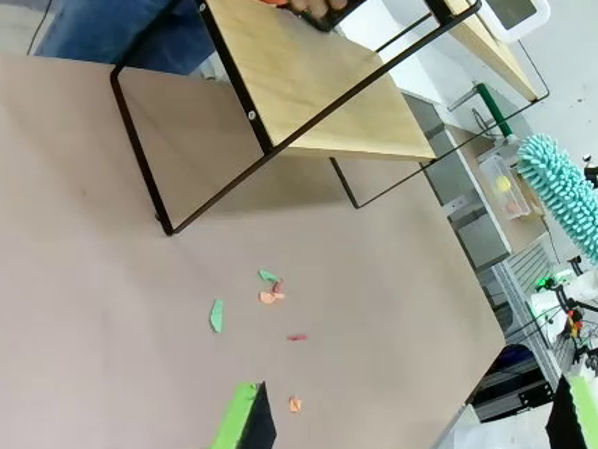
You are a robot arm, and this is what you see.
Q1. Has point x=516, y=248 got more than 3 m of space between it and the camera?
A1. no

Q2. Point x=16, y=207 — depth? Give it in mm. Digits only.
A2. 387

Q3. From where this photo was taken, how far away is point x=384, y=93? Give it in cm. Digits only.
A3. 71.5

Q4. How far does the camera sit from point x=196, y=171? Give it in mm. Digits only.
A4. 591

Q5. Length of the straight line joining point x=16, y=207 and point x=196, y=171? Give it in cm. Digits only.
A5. 24.1

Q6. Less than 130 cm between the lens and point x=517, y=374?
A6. no

